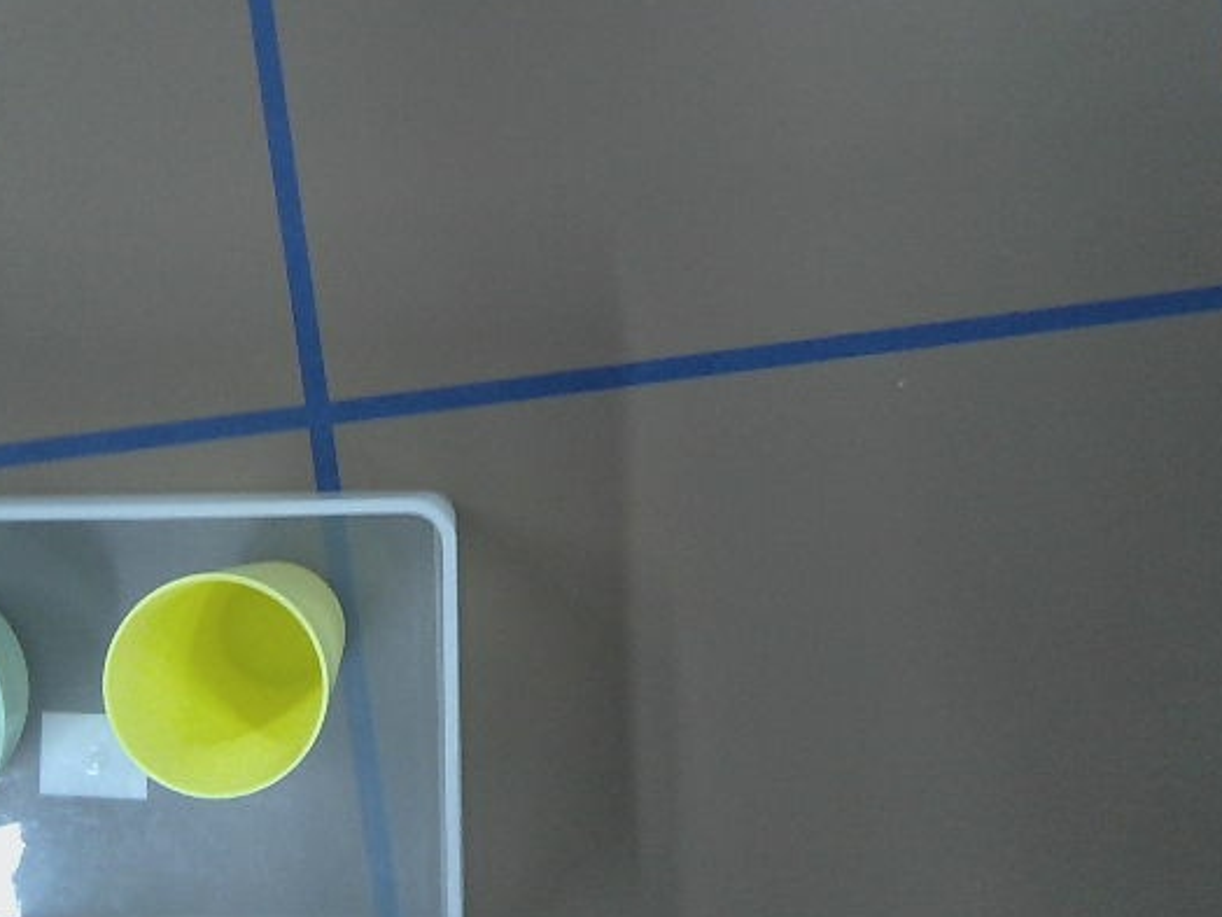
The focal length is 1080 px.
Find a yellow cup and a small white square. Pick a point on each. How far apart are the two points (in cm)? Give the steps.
Yellow cup: at (220, 668), depth ≈ 44.4 cm
Small white square: at (87, 761), depth ≈ 45.6 cm
Gap across the image ≈ 7.3 cm
Depth gap = 45.6 - 44.4 = 1.2 cm
Distance = √(gap across the image² + depth gap²) = √(7.3² + 1.2²) = 7.4 cm
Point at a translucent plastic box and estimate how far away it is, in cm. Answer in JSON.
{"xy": [350, 841], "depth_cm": 45.3}
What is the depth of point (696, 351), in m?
0.45
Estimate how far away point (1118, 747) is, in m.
0.45
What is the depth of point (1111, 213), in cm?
44.8
